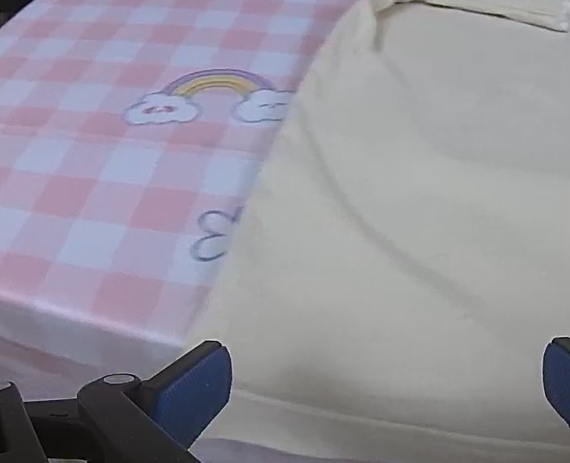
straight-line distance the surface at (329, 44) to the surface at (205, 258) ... 7 in
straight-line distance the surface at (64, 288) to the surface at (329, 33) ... 9 in
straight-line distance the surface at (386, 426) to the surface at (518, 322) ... 3 in
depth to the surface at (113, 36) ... 14 in
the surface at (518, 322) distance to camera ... 8 in
